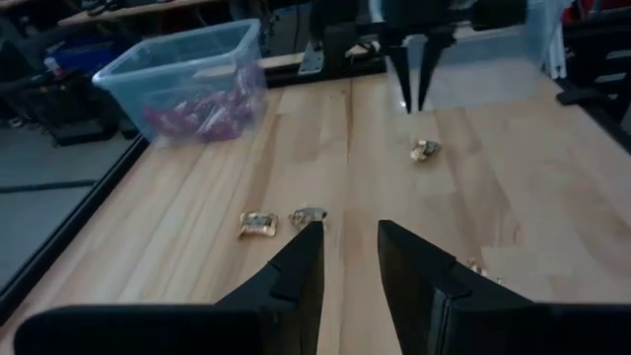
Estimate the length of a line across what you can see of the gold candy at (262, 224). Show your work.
True span ≈ 4.6 cm
Edges: (240, 224), (276, 225)
Span in pixels = √((276 − 240)² + (225 − 224)²) = 36 px
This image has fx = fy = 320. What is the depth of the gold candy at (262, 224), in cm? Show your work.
Distance = focal length × true span / span in pixels = 320 × 4.6 / 36 = 40.9 cm
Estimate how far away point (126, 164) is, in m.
0.560
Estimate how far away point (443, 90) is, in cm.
55.5
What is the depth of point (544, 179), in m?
0.368
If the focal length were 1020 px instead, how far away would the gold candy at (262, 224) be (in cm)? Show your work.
Distance = focal length × true span / span in pixels = 1020 × 4.6 / 36 = 130.3 cm
